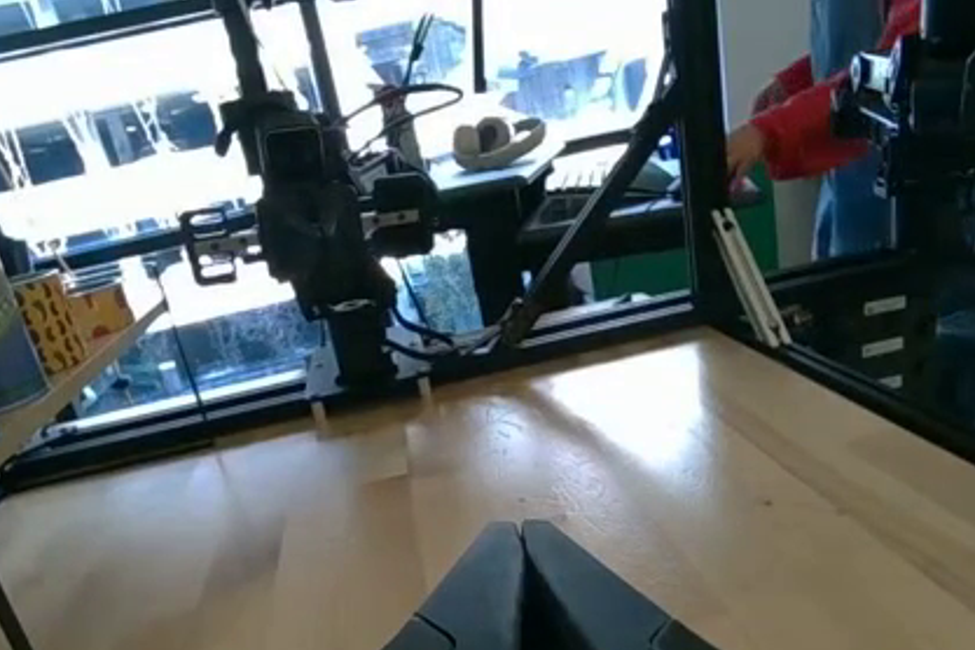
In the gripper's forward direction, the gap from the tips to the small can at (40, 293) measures 36.6 cm.
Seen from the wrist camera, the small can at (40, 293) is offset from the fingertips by 26.0 cm to the left.
